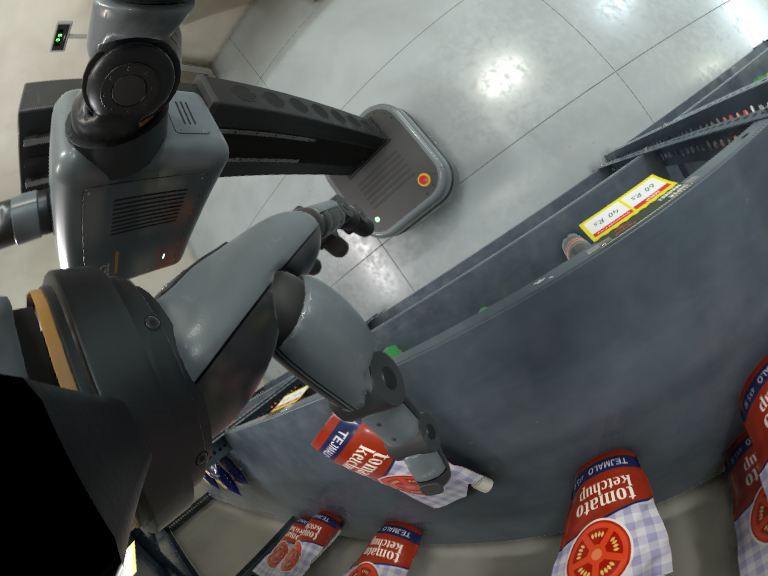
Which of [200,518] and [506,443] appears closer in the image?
[506,443]

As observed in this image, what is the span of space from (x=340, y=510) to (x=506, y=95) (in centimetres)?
145.6

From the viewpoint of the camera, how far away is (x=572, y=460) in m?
0.260

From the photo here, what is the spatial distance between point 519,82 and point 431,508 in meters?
1.374

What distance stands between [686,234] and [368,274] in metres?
1.391

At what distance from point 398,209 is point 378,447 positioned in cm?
89.0

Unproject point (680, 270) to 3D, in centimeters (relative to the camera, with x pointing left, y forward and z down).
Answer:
(-25.4, 16.6, -1.5)

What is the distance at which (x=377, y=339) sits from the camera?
870 millimetres

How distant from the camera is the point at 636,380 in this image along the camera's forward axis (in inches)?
8.18

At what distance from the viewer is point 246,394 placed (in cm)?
6.6

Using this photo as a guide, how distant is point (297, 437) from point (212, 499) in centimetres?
163.2

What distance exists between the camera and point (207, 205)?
1987 mm

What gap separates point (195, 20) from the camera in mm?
1134

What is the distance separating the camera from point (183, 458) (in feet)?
0.132

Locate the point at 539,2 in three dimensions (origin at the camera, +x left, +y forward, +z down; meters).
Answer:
(-0.656, 0.725, -1.205)

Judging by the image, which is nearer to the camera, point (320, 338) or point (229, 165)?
point (320, 338)

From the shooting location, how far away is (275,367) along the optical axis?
213.8cm

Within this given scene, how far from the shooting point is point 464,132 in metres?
1.092

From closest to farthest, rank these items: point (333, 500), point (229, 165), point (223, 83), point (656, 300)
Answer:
point (656, 300), point (223, 83), point (333, 500), point (229, 165)

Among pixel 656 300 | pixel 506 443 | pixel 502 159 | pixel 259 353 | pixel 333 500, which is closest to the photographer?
pixel 259 353

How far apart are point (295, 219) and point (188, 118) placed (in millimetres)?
341

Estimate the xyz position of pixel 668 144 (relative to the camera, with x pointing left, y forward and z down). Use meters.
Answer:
(-0.493, 0.307, -0.249)
